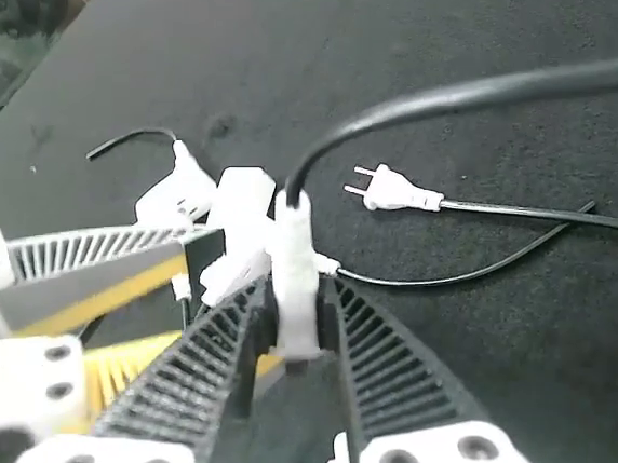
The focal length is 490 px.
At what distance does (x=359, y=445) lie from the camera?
0.08 meters

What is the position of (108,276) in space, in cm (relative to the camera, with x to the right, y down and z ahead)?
(-6.6, 1.5, 16.2)

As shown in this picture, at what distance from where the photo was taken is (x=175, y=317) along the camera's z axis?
0.28m

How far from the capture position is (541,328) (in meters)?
0.20

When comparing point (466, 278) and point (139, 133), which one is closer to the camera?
point (466, 278)

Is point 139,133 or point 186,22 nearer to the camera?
point 139,133

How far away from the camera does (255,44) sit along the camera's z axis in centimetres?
36.7

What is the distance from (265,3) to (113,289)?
299mm

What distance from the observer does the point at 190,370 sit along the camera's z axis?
0.313ft

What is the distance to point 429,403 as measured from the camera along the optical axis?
0.09 m

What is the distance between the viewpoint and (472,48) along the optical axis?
0.897 feet

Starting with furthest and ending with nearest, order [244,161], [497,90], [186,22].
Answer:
1. [186,22]
2. [244,161]
3. [497,90]

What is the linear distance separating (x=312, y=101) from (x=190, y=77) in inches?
5.00

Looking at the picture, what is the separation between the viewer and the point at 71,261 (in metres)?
0.16

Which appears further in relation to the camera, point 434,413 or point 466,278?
point 466,278

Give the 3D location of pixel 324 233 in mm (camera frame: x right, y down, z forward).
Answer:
(8, 1, 262)

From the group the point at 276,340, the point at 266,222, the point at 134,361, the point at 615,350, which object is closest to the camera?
the point at 134,361

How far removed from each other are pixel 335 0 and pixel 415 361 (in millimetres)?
316

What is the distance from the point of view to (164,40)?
1.405ft

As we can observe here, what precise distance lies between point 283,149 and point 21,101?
0.34m

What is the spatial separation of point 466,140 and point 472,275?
73 millimetres

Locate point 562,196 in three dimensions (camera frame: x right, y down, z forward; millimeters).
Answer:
(112, -15, 216)

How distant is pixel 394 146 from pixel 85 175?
25.4 cm
